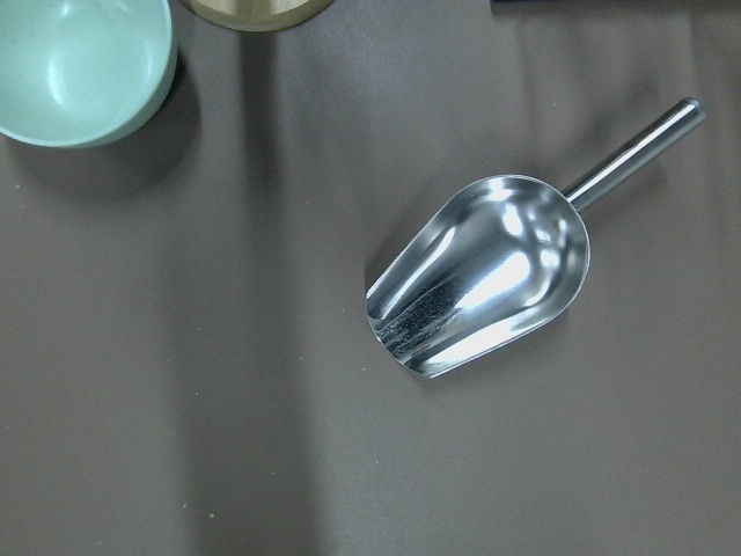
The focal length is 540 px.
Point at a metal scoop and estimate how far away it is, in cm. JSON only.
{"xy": [498, 263], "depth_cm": 34.6}
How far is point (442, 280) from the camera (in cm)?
34.9
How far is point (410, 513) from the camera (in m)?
0.365
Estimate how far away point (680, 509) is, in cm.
36.5
